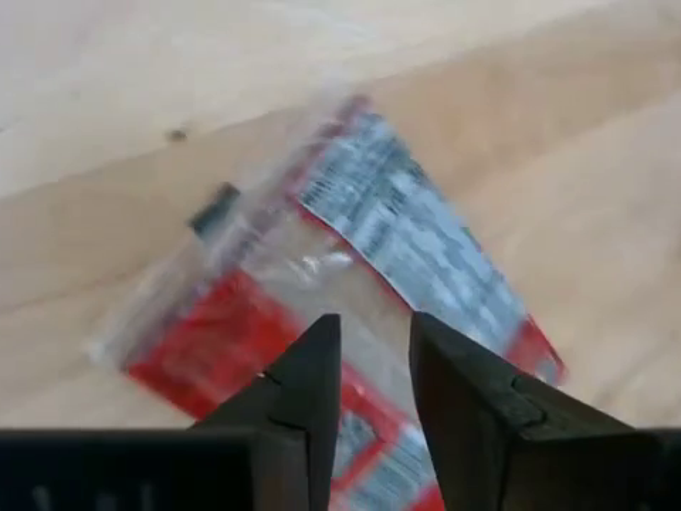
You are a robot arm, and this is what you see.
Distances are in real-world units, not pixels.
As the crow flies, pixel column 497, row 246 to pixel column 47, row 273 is 15.2cm.
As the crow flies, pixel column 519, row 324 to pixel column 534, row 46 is 10.9cm.
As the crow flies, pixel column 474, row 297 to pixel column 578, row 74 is 10.2cm.
